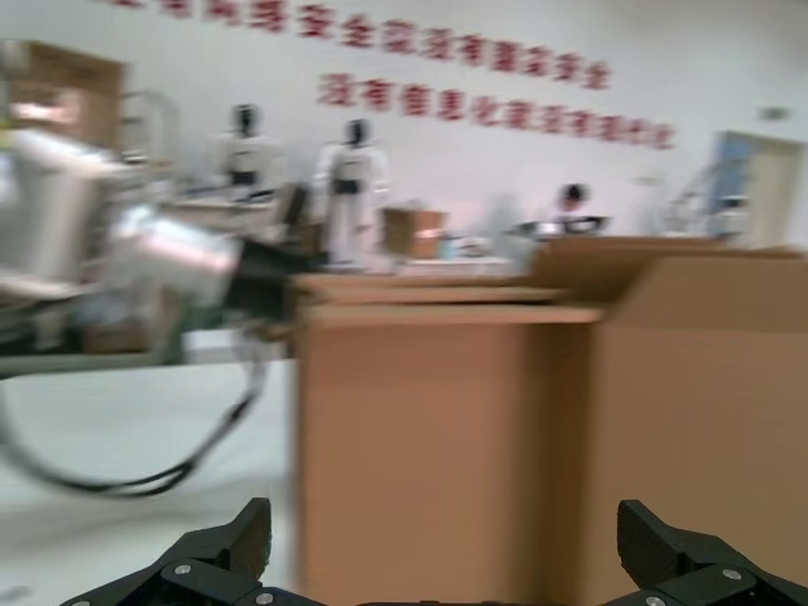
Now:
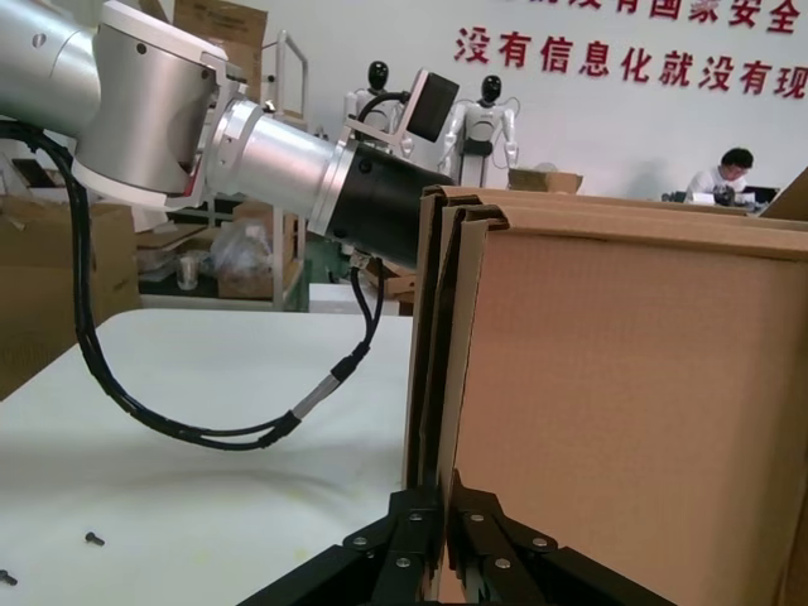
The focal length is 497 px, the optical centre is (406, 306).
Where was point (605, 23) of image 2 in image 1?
[454, 74]
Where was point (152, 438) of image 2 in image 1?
[52, 498]
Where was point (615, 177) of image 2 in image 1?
[475, 209]
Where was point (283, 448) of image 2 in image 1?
[183, 491]
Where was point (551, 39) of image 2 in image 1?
[408, 87]
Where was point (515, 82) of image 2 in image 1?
[379, 124]
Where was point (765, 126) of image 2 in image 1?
[592, 164]
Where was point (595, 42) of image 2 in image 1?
[447, 90]
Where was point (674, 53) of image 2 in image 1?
[515, 102]
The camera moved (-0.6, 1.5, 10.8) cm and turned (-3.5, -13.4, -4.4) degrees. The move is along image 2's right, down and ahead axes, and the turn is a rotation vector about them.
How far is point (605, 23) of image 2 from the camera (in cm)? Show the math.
In image 1: (454, 74)
Lens distortion: small
Without the rotation = (454, 74) rotated by (3.5, 13.4, 4.4) degrees = (601, 30)
Parallax in y = 30 − 23 = 7 px, too small to triangulate
Depth ≈ 394.2 cm
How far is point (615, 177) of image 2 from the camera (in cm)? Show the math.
In image 1: (475, 209)
Lens distortion: small
Without the rotation = (475, 209) rotated by (3.5, 13.4, 4.4) degrees = (611, 180)
Parallax in x = 611 − 615 = -4 px, too small to triangulate
Depth ≈ 430.7 cm
